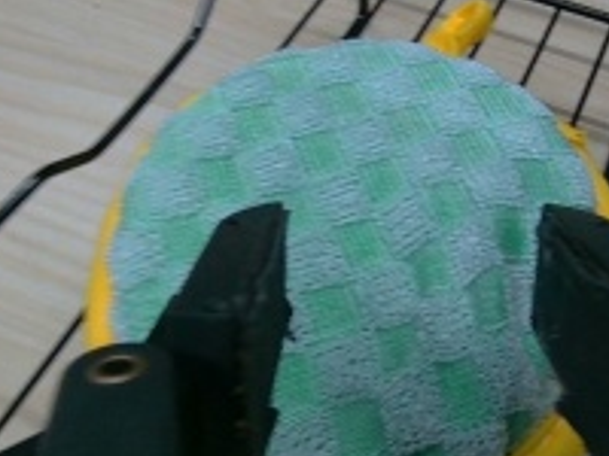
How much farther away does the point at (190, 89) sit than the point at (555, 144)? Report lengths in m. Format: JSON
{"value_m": 0.11}
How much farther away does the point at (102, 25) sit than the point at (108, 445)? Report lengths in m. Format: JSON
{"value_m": 0.21}
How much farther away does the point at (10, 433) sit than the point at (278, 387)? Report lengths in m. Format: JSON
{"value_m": 0.08}
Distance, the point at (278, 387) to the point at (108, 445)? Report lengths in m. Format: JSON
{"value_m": 0.05}
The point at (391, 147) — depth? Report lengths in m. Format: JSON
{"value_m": 0.13}
